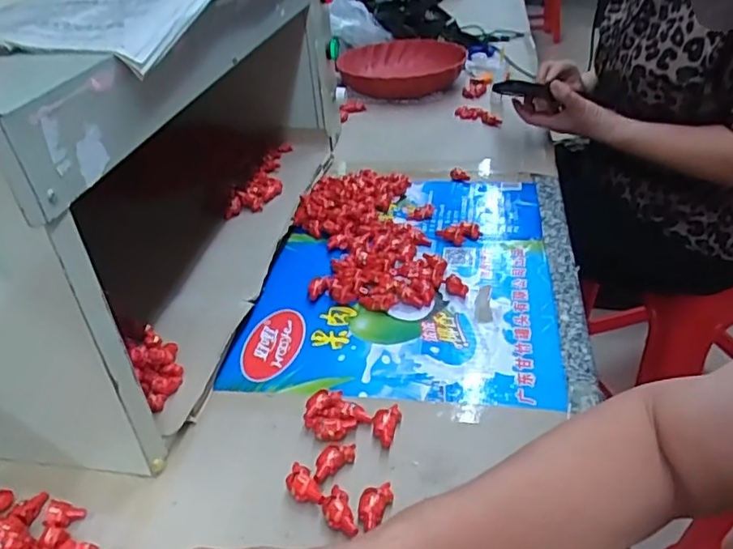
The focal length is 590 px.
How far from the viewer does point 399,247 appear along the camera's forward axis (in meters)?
0.644

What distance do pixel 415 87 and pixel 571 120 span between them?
31.8 cm

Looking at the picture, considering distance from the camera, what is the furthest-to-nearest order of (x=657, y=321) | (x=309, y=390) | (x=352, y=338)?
(x=657, y=321), (x=352, y=338), (x=309, y=390)

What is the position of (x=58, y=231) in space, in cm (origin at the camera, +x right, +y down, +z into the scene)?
(-16.9, -2.4, 32.6)

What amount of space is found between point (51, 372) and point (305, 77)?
1.827 ft

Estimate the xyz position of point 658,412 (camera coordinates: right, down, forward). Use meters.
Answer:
(0.178, 0.084, 0.360)

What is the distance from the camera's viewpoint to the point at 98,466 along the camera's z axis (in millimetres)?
447

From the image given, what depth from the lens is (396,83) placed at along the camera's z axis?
1040 millimetres

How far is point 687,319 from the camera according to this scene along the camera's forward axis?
3.518ft

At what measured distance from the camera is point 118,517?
1.373 feet

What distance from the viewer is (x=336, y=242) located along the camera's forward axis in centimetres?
66.1

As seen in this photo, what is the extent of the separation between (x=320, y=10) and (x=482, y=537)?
0.715 metres

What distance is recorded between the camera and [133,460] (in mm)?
436

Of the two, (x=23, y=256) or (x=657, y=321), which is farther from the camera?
(x=657, y=321)

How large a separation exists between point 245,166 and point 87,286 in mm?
506

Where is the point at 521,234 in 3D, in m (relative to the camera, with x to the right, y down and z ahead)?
(0.177, -0.046, 0.675)

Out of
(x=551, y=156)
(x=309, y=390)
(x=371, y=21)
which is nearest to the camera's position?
(x=309, y=390)

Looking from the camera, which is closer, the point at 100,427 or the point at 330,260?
the point at 100,427

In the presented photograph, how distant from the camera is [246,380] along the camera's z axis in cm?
51.2

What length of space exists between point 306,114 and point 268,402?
48.9 centimetres

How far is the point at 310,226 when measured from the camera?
699 millimetres

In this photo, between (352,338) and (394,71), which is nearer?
(352,338)

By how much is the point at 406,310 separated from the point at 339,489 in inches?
8.25
